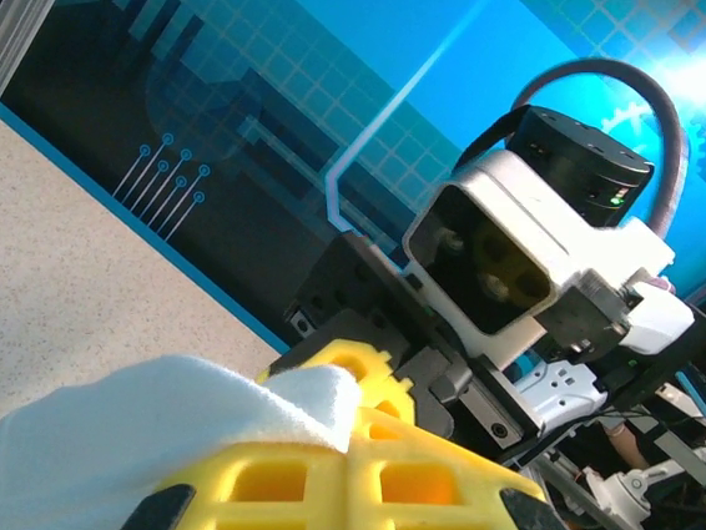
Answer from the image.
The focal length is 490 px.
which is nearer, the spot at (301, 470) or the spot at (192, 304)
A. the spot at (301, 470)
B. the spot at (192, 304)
A
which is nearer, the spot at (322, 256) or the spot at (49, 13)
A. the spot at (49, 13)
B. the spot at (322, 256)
B
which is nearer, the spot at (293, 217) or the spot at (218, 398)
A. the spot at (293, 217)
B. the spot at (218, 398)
B
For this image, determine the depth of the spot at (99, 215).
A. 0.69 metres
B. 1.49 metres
A
